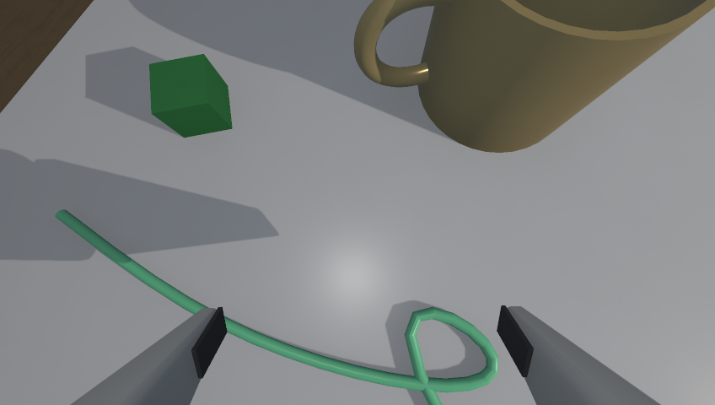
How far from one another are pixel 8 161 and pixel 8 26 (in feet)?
5.172

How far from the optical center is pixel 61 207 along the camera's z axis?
7.04 inches

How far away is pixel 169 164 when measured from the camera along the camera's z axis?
7.17 inches

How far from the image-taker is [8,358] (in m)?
0.162

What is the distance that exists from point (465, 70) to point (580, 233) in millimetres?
107

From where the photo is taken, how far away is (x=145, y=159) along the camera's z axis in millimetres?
183

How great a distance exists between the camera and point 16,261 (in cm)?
17.3

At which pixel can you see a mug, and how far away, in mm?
(520, 60), 108 mm

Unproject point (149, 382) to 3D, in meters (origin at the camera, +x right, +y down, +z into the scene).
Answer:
(-0.049, 0.042, 0.074)

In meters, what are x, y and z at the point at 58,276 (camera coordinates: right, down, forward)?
(-0.161, 0.040, 0.170)

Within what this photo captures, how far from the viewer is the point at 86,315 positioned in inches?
6.51

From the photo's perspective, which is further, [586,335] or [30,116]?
[30,116]

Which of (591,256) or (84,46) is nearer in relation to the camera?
(591,256)

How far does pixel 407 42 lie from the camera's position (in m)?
0.194

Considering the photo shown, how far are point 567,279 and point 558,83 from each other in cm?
10.1

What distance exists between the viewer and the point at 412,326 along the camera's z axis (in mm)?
153

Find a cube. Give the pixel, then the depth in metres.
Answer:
(190,96), 0.159 metres

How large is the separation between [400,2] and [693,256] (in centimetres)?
19.0
